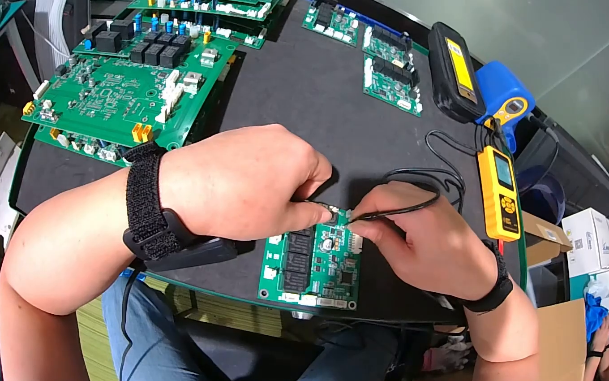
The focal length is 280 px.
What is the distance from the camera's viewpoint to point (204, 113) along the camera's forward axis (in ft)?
0.84

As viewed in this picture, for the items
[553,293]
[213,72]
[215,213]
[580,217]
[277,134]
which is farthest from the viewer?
[553,293]

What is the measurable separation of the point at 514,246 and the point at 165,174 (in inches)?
18.19

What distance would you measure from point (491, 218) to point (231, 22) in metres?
0.44

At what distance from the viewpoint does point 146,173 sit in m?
0.13

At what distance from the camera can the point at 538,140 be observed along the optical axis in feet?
2.21

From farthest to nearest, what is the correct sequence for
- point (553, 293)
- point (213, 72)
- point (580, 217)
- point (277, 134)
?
point (553, 293) > point (580, 217) > point (213, 72) > point (277, 134)

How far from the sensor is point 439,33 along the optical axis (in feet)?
1.35

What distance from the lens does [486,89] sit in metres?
0.38

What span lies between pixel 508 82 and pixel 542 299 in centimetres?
91.6

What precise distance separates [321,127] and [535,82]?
4.133ft

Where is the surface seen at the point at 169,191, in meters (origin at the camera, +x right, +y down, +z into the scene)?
(-0.069, 0.000, 0.128)

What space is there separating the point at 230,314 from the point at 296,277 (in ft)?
2.90

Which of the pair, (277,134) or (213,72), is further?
(213,72)

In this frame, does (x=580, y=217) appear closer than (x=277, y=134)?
No

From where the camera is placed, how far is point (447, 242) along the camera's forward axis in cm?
17.8

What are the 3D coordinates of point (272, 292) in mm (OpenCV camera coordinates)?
(-28, 83, 215)

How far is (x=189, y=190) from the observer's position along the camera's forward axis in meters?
0.13

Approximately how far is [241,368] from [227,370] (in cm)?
3.4

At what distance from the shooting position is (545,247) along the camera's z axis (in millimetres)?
645

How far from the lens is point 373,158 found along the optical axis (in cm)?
30.3

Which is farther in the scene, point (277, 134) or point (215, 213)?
point (277, 134)

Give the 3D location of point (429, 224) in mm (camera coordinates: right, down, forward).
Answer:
(88, 25, 180)
